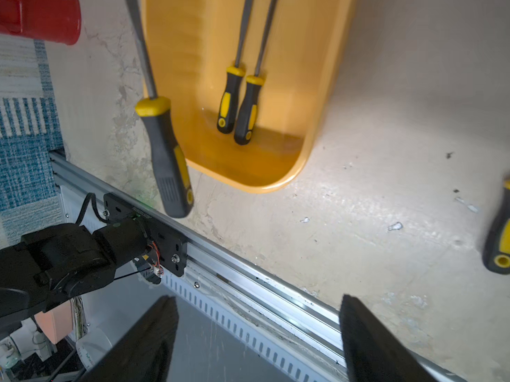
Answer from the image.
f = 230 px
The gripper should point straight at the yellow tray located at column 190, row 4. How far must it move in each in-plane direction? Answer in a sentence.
Relative to where the gripper currently aims, the yellow tray lies 6.6 centimetres left and 12.8 centimetres up.
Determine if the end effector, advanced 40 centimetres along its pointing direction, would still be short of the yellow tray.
No.
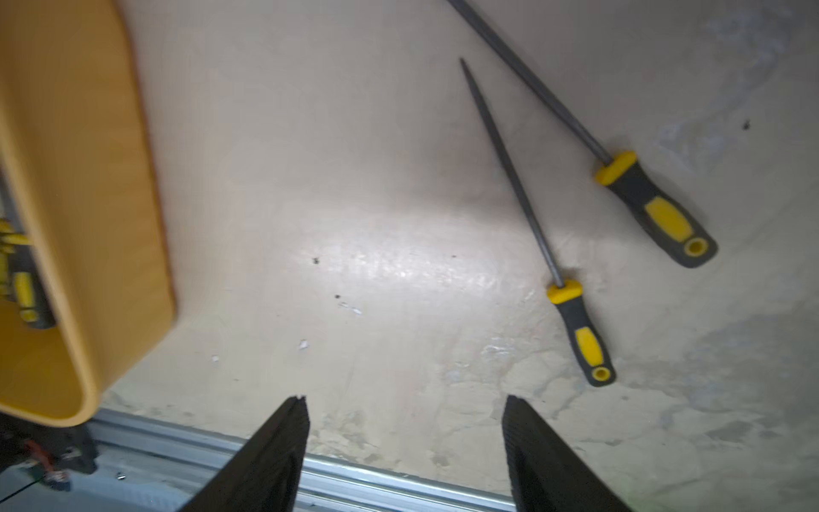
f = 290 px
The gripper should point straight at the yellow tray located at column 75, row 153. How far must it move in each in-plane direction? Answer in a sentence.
Relative to where the gripper currently aims, the yellow tray lies 15.2 centimetres left and 6.8 centimetres up.
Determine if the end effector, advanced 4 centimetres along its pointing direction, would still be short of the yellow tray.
Yes.
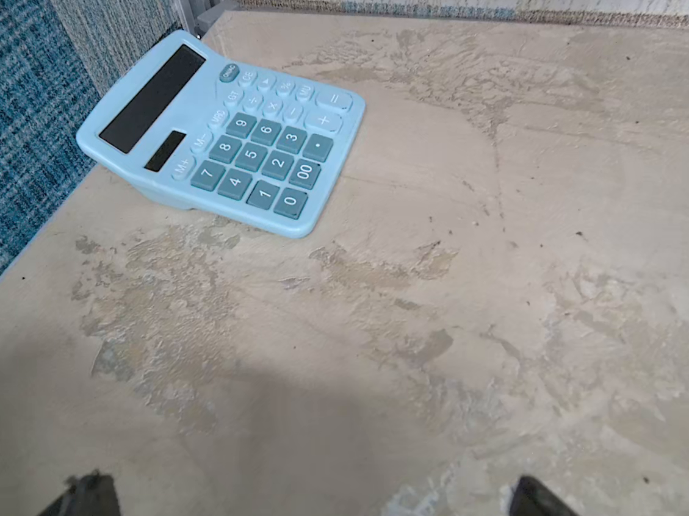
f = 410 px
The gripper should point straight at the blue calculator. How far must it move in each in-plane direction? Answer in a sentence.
Relative to where the gripper currently aims, the blue calculator lies 5.2 centimetres left and 3.9 centimetres up.
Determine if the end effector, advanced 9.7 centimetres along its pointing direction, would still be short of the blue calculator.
Yes.
